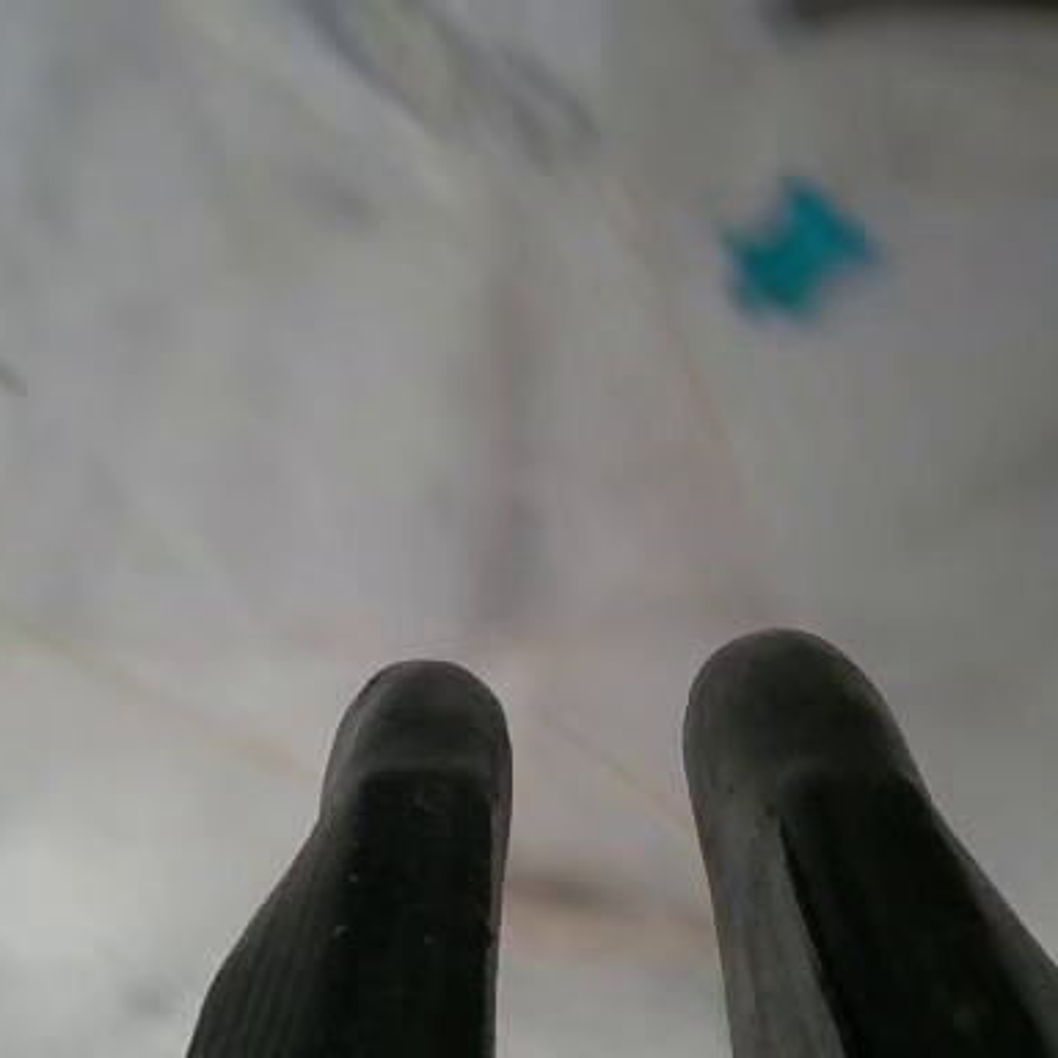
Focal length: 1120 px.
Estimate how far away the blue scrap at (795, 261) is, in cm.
75.1
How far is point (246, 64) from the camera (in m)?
0.78
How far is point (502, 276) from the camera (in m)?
0.74
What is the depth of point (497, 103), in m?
0.76
